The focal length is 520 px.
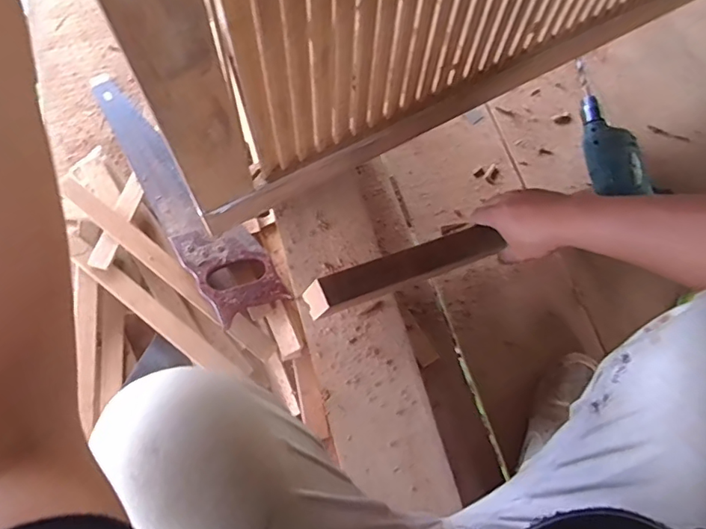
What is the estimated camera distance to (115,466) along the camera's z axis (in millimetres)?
301

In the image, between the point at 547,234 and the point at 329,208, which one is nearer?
the point at 547,234

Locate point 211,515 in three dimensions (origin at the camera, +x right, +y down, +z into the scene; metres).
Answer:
(-0.083, 0.146, 0.300)

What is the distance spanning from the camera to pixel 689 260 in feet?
1.46

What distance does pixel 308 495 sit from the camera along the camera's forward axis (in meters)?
0.35

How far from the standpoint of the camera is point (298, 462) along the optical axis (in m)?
0.36

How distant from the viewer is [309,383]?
27.92 inches

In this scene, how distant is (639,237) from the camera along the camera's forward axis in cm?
47.9

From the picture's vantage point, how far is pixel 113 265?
72.5cm

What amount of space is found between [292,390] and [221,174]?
31.6 centimetres

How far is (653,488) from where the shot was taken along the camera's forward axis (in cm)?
35.4

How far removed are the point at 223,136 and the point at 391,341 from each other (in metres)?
0.32

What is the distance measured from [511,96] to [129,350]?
0.74 meters

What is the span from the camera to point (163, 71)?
41.1 centimetres

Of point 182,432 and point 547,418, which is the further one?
point 547,418

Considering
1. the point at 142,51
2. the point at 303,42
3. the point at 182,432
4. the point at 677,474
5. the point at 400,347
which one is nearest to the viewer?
the point at 182,432

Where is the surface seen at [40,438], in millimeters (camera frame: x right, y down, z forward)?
(-121, 67, 197)

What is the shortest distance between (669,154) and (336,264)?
585mm

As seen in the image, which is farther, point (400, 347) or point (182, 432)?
point (400, 347)

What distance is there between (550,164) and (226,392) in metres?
0.70

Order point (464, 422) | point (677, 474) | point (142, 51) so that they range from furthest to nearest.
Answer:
point (464, 422) > point (142, 51) > point (677, 474)

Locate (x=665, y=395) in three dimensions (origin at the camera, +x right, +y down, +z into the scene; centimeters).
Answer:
(21.2, 8.9, 36.3)

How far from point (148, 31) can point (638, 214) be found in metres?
0.43
